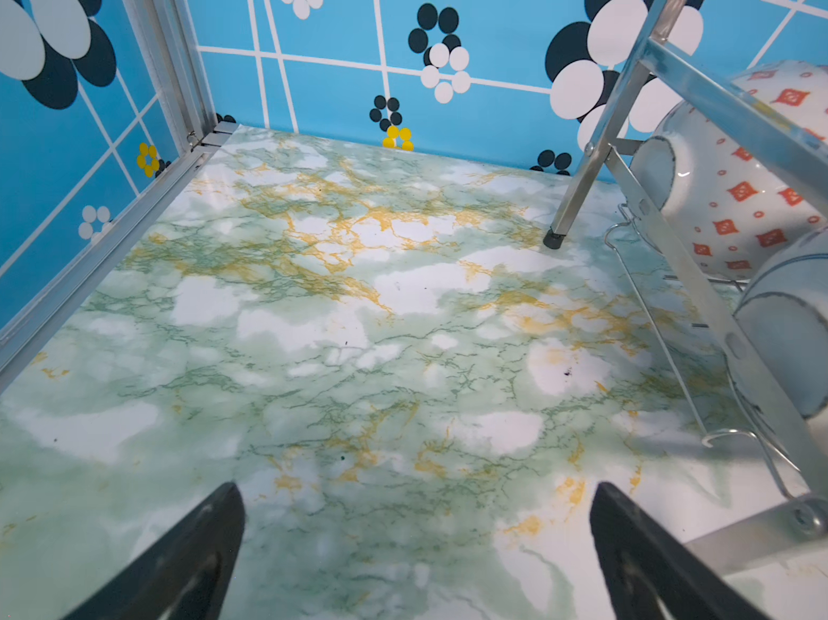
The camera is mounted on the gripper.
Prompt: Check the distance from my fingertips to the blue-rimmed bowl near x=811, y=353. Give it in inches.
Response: 6.1

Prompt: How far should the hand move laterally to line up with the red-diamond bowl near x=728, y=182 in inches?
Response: right 6.6

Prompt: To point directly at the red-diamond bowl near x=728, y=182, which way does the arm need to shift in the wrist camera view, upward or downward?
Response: up

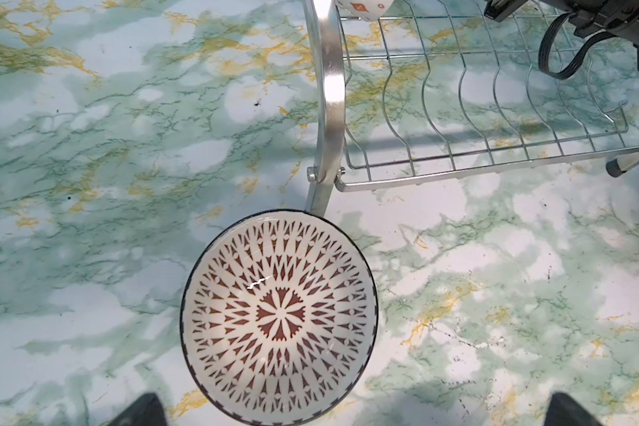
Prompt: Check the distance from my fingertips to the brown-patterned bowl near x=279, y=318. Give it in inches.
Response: 7.4

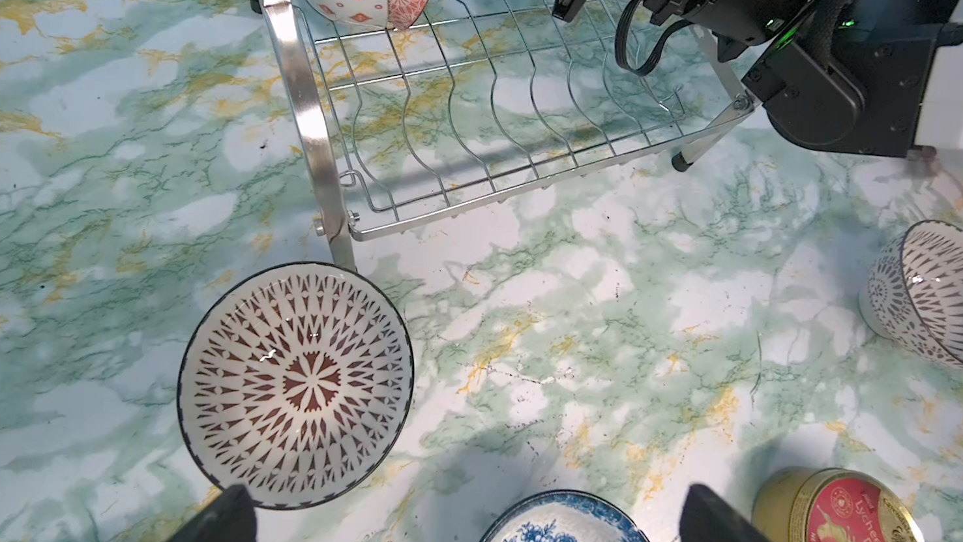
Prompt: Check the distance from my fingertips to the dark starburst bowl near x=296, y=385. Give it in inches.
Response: 7.8

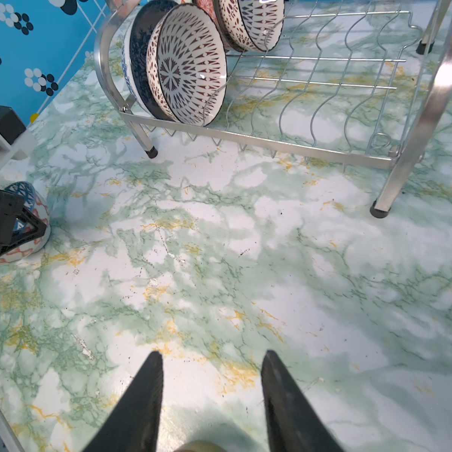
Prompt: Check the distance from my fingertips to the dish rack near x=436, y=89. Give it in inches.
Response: 8.0

